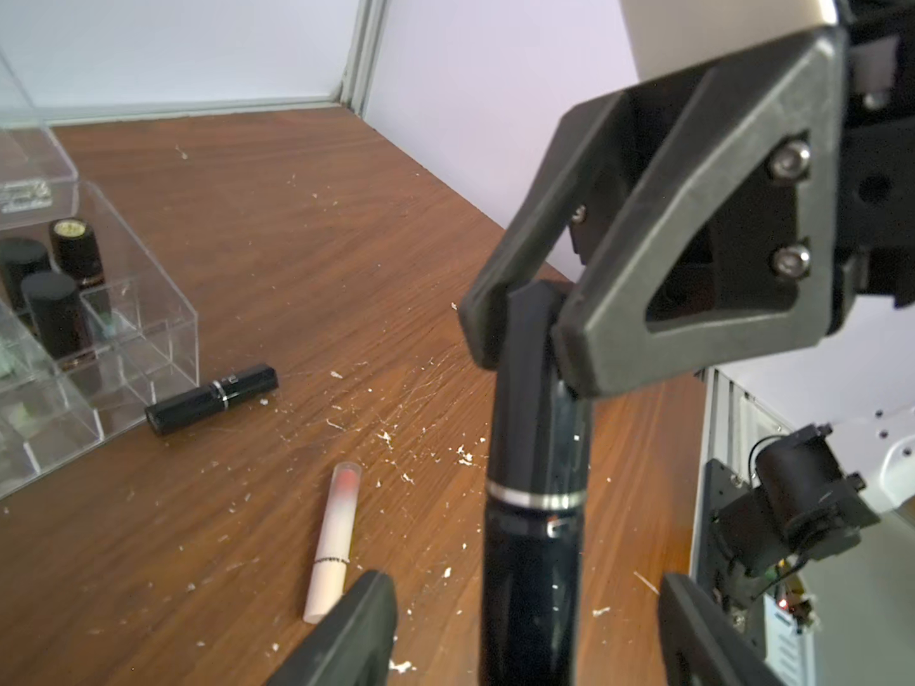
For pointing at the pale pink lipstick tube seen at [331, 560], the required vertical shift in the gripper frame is down.
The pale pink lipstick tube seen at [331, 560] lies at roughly 25.7 cm from the camera.
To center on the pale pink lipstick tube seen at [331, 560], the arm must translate left.
